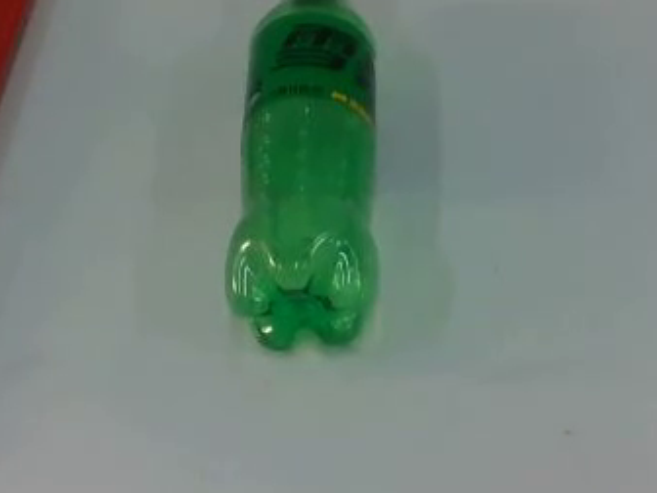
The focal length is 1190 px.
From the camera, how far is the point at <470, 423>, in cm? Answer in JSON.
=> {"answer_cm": 46.1}
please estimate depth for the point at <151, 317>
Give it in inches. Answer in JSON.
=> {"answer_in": 19.9}
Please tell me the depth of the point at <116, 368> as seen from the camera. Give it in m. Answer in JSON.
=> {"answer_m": 0.488}
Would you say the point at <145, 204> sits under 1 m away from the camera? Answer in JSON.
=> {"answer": true}
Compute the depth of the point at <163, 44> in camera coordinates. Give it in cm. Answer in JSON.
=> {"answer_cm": 63.6}
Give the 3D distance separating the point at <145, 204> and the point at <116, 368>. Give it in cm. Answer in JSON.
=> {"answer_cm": 9.6}
